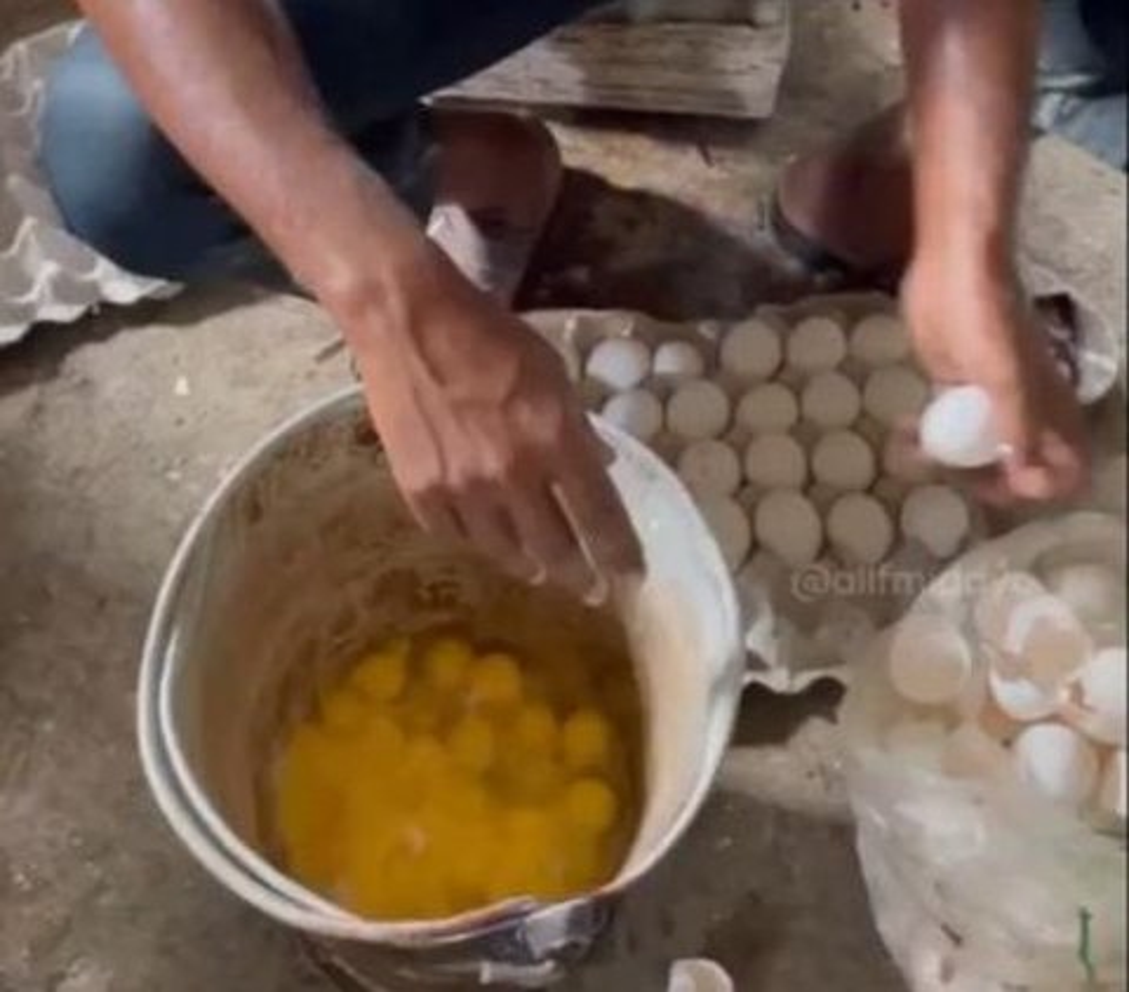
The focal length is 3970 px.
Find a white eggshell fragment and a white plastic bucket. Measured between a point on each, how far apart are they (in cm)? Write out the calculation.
White eggshell fragment: pixel (1045, 640), depth: about 201.7 cm
White plastic bucket: pixel (346, 588), depth: about 223.7 cm
Gap across the image: about 36.7 cm
Depth gap = 223.7 - 201.7 = 22.0 cm
Straight-line distance = sqrt(gap across the image^2 + depth gap^2) = sqrt(36.7^2 + 22.0^2) = 42.8 cm
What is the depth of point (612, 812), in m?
2.21
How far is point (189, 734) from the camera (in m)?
2.08
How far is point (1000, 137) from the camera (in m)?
1.94
